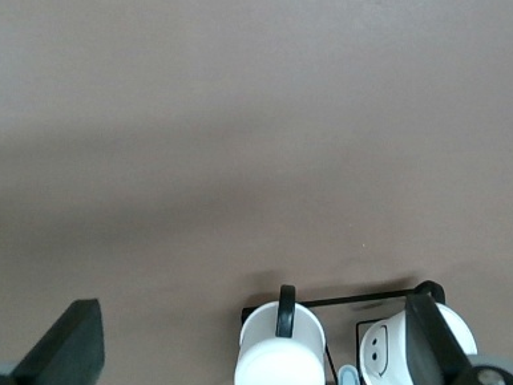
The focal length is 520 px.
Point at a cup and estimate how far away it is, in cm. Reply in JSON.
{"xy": [281, 381], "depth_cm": 48.5}
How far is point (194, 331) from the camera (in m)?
0.642
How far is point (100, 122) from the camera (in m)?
0.603
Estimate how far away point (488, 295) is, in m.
0.635
